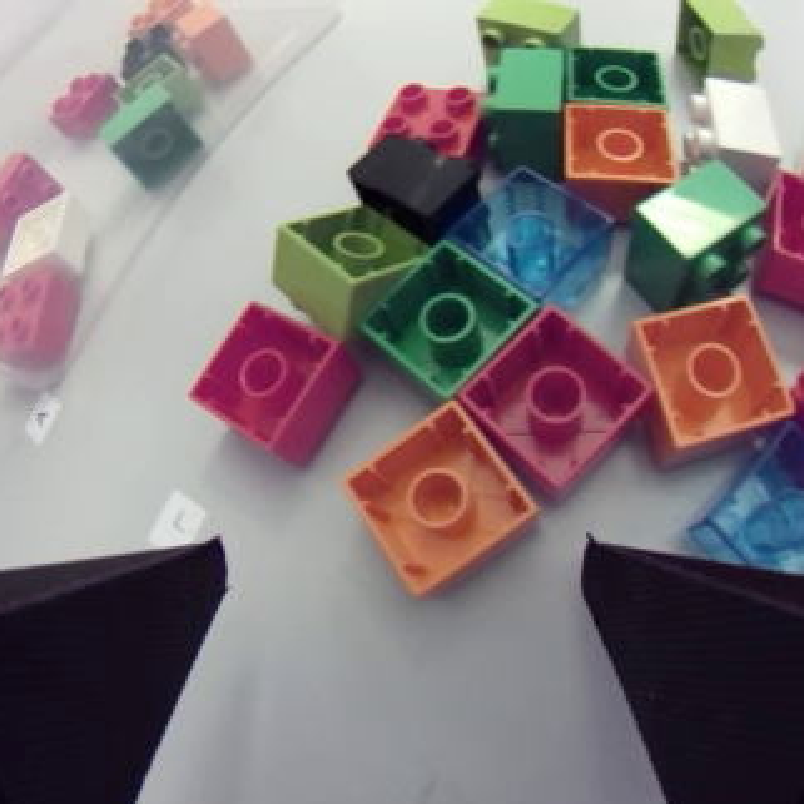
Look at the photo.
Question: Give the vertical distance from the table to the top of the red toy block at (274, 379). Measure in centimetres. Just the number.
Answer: 2.4

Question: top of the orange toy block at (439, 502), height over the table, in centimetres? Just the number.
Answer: 2.3

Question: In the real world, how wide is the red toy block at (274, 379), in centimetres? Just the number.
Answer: 3.6

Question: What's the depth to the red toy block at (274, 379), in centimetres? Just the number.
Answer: 14.8

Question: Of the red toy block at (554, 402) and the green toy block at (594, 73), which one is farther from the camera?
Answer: green toy block

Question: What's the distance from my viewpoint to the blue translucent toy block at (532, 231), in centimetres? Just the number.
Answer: 14.5

